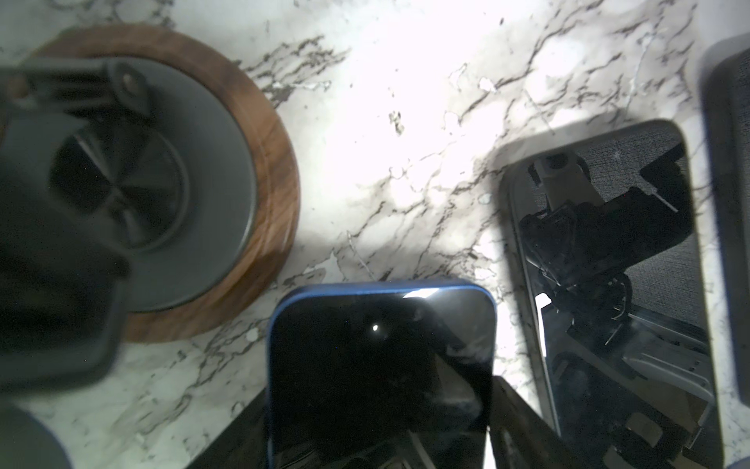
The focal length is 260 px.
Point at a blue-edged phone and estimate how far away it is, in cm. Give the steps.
Pixel: (381, 354)
Opposite edges: (268, 374), (491, 374)
Size in pixels = 491 − 268 = 223 px
Real size ≈ 6.5 cm
Distance = focal length × real size / size in pixels = 260 × 6.5 / 223 = 7.6 cm
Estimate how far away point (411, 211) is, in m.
0.087
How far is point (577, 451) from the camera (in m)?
0.097
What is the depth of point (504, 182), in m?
0.089
